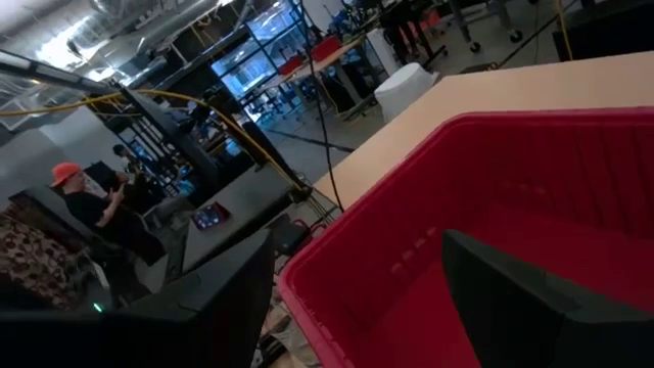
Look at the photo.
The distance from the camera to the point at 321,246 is 52.5 cm.
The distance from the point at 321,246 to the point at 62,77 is 347.3 cm.
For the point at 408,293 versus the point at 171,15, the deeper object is the point at 171,15.
